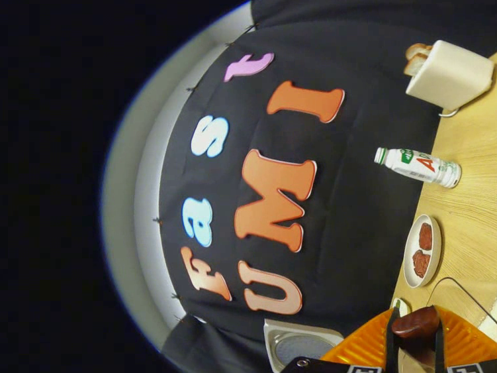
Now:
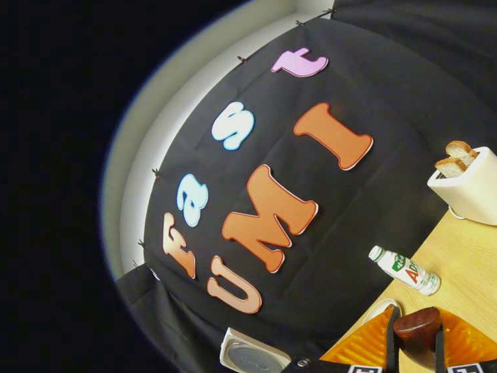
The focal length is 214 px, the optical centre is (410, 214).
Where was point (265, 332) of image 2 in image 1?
[316, 323]
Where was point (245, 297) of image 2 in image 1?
[283, 294]
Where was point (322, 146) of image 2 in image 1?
[299, 112]
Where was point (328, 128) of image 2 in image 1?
[299, 97]
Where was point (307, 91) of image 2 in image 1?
[266, 79]
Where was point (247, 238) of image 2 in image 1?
[260, 226]
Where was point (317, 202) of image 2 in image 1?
[313, 159]
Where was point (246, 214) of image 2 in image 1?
[251, 203]
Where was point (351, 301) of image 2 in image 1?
[386, 251]
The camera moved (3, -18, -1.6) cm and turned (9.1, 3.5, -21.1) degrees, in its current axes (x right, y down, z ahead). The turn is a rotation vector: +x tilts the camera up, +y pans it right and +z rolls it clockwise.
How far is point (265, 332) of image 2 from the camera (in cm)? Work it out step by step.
In image 1: (316, 323)
Lens distortion: too large to triangulate
Depth ≈ 76.1 cm
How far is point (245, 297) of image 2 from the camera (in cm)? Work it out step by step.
In image 1: (283, 294)
Lens distortion: too large to triangulate
Depth ≈ 70.5 cm
